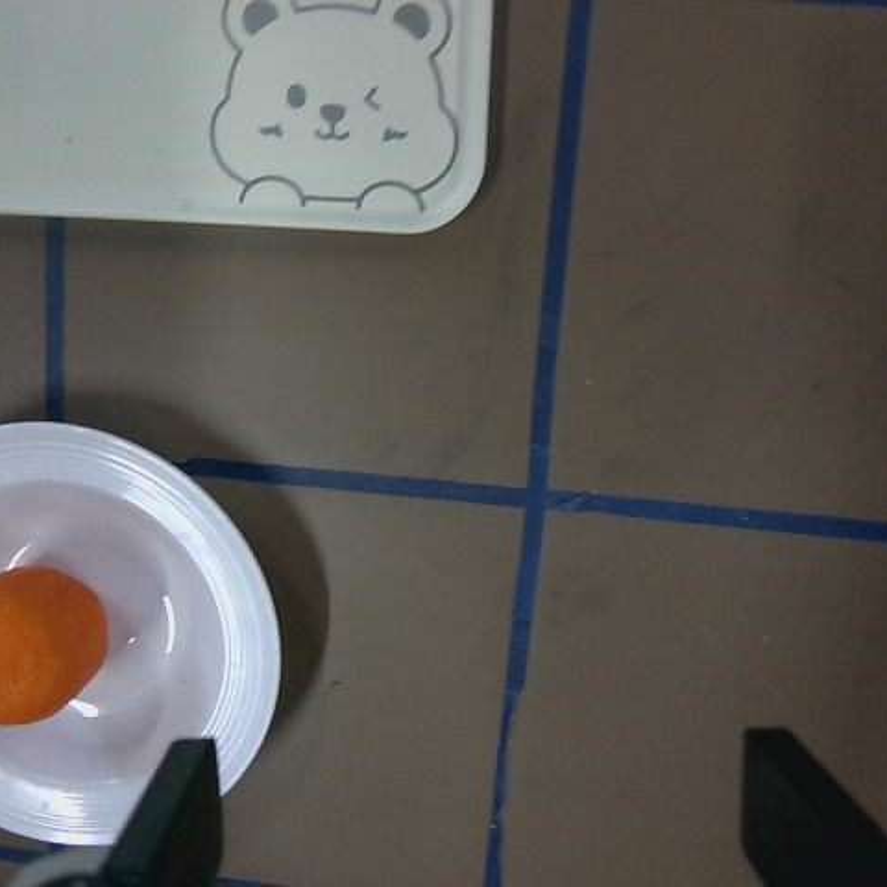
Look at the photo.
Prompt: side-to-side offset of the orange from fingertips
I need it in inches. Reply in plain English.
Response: The lateral offset of the orange from the gripper fingertips is 7.5 in to the left.

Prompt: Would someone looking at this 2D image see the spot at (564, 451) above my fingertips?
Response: Yes.

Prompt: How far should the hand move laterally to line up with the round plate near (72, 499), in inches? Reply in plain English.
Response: To be in line with the round plate, the fingertips should slide 7.1 in to the left.

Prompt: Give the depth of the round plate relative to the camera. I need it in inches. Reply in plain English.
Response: The camera is separated from the round plate by 16.8 in.

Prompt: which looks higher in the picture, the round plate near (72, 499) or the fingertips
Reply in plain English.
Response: The round plate near (72, 499) is higher in the picture.

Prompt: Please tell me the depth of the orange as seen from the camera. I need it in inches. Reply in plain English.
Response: From where the picture was taken, the orange is about 15.5 in away.

